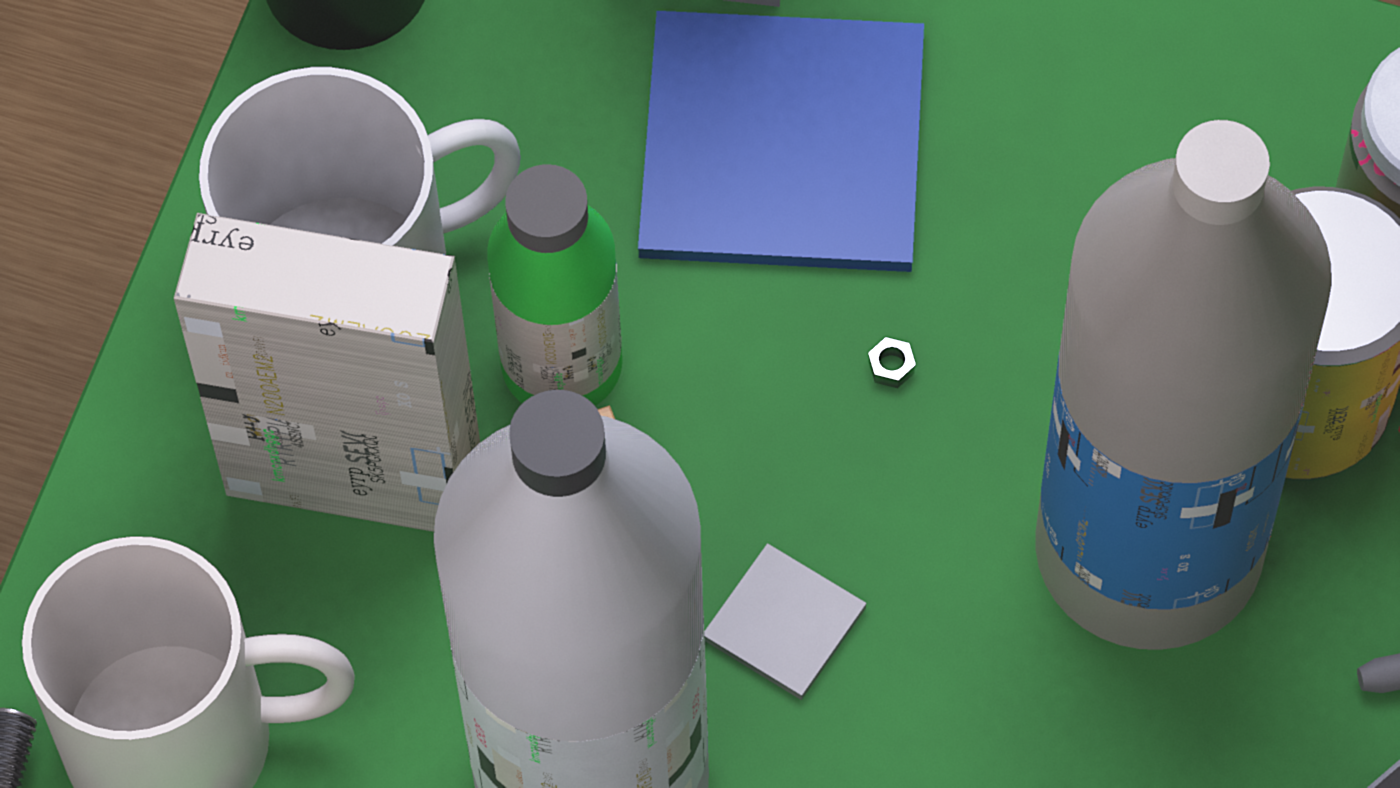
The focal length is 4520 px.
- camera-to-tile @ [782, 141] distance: 6 feet
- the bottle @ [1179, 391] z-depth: 5 feet
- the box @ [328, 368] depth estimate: 5 feet
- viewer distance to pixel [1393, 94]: 6 feet
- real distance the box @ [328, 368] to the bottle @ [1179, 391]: 1 foot
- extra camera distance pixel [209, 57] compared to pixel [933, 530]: 3 feet
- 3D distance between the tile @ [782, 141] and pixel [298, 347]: 1 foot
